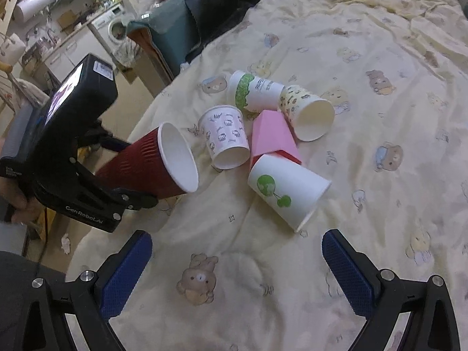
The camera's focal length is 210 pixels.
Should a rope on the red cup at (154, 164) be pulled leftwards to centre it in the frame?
No
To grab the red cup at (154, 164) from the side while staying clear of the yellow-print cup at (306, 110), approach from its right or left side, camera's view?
Left
